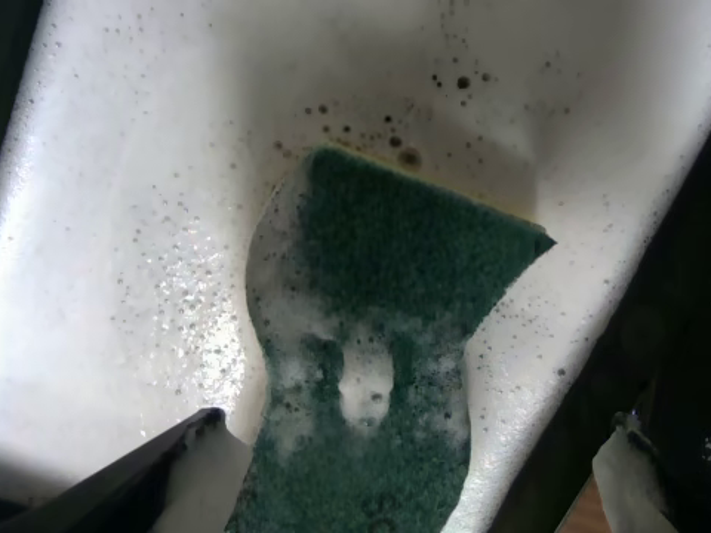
### the move, not forward, that aims the claw at the green soapy sponge at 382,296, in millimetres?
Left by 8 millimeters / up by 9 millimeters

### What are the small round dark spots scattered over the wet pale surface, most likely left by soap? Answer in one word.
Bubbles

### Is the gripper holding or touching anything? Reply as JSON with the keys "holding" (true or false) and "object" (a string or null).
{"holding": false, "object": null}

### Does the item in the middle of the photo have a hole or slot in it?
Yes, there is an elongated opening in it.

